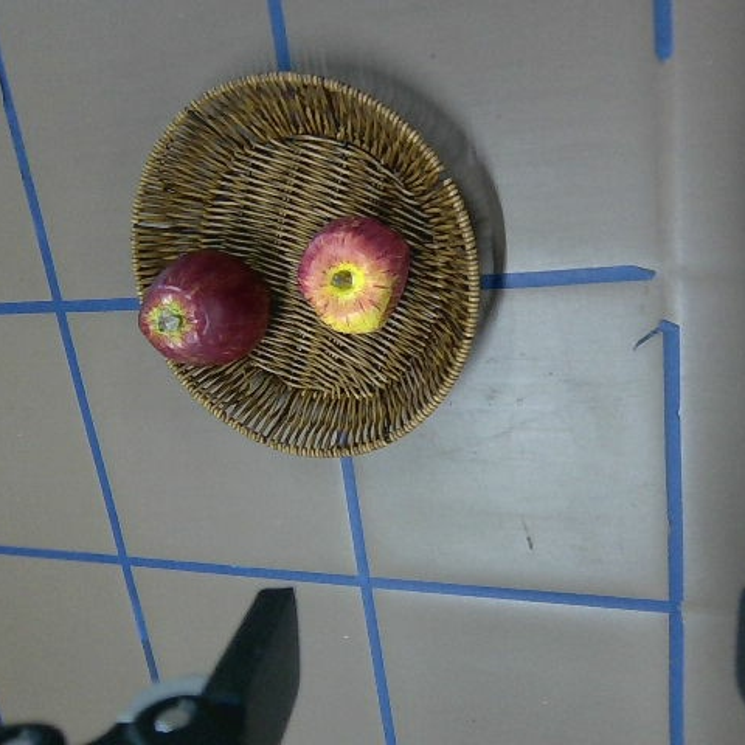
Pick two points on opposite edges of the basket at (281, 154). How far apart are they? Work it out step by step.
True size: about 23.2 cm
Edges: (230, 82), (385, 445)
Size in the image = sqrt((385 - 230)^2 + (445 - 82)^2) = 395 px
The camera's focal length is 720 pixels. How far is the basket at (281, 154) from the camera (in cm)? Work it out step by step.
Depth = focal length * true size / size in the image = 720 * 23.2 / 395 = 42.3 cm
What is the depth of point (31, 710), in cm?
68.5
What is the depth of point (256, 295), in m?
0.430
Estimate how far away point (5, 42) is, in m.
0.471
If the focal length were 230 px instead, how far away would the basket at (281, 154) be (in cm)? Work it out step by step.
Depth = focal length * true size / size in the image = 230 * 23.2 / 395 = 13.5 cm
